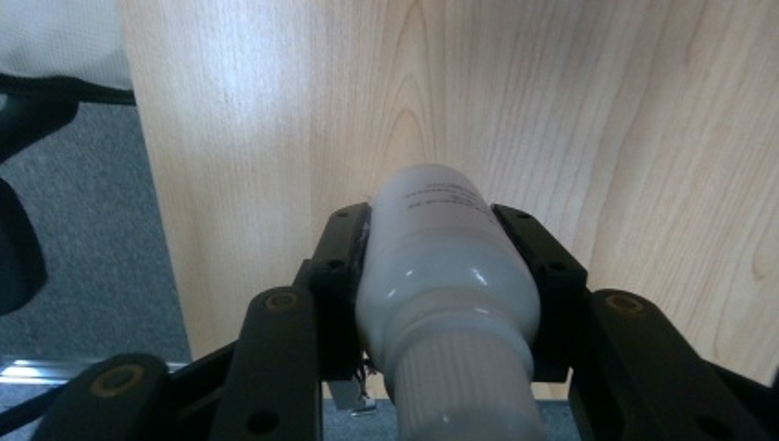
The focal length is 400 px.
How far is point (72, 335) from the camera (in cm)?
101.5
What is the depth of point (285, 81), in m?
0.180
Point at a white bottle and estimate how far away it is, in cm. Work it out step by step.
Pixel: (447, 294)
Edges: (356, 305), (536, 299)
Size in the image = sqrt((536 - 356)^2 + (305 - 299)^2) = 180 px
Real size: about 3.4 cm
Distance = focal length * real size / size in the image = 400 * 3.4 / 180 = 7.6 cm
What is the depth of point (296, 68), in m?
0.178
